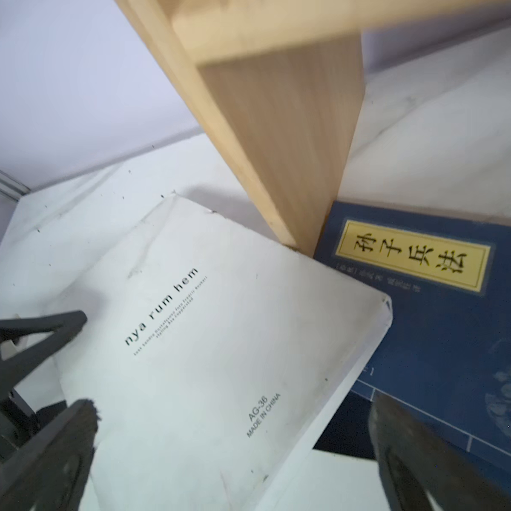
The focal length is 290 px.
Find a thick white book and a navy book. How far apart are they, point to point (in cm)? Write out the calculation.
Thick white book: at (217, 355), depth ≈ 18.1 cm
Navy book: at (507, 355), depth ≈ 16.3 cm
Difference across the image ≈ 16.6 cm
Depth difference = 18.1 - 16.3 = 1.8 cm
Straight-line distance = sqrt(difference across the image^2 + depth difference^2) = sqrt(16.6^2 + 1.8^2) = 16.7 cm
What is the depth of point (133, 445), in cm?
16.9
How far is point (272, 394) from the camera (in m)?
0.15
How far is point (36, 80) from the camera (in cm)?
40.4
